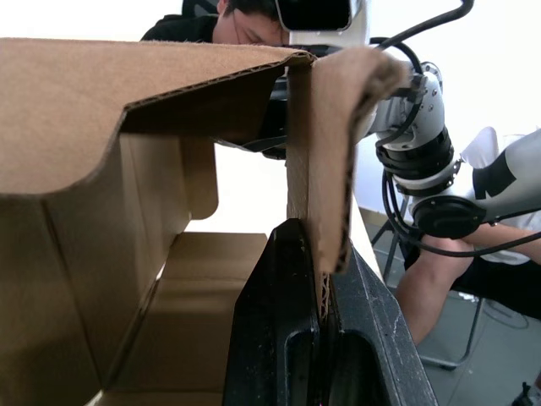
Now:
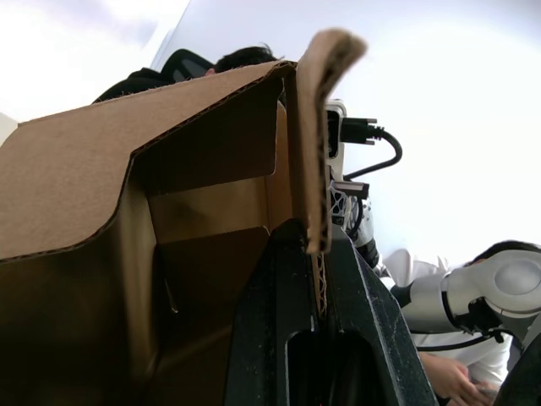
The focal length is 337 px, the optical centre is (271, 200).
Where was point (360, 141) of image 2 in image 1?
out of view
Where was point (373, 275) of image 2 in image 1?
on the gripper
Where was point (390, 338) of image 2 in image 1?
on the gripper
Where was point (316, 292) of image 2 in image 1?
on the gripper
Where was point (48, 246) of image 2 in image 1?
on the gripper
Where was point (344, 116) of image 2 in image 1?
out of view
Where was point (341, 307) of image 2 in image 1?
on the gripper
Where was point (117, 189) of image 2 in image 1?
on the gripper
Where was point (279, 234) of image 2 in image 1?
on the gripper
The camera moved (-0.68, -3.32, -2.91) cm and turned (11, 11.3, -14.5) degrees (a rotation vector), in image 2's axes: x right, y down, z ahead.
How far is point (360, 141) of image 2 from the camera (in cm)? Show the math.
In image 1: out of view, so can't triangulate
Depth by eye ≈ 25.5 cm
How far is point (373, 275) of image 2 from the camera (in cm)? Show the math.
In image 1: it moves with the camera, so can't triangulate
Depth by eye ≈ 7.1 cm
